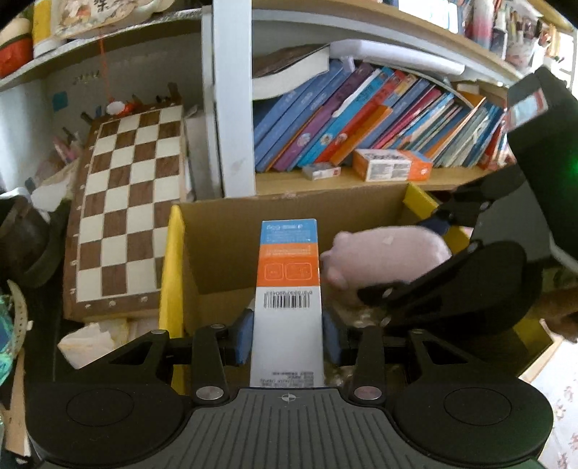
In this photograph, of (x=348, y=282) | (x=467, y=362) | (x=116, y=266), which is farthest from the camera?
(x=116, y=266)

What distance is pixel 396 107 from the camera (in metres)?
0.414

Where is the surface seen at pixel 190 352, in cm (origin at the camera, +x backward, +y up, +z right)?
(-9.0, -3.8, -3.7)

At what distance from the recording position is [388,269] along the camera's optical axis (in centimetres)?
18.4

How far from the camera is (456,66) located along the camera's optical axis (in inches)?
11.19

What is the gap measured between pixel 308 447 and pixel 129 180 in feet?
1.036

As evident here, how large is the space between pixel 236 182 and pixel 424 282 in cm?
26.7

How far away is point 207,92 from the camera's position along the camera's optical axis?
0.973ft

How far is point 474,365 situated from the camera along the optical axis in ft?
0.203

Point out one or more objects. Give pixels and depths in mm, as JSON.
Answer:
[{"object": "chessboard", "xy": [126, 201], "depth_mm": 256}, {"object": "pink plush pig", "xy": [386, 252], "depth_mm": 189}, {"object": "white shelf post", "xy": [231, 97], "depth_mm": 262}, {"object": "open cardboard box", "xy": [289, 209], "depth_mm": 246}]

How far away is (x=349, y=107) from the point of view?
39.4 centimetres

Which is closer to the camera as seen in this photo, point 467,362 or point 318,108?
point 467,362

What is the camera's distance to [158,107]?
311 mm

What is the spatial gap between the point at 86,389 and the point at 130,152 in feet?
1.028

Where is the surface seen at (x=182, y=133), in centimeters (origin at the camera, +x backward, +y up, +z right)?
(-30.4, 14.9, -13.8)

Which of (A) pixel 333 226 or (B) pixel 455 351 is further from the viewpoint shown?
(A) pixel 333 226

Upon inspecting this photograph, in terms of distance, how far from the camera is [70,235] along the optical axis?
0.231 m

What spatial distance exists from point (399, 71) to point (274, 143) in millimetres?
263
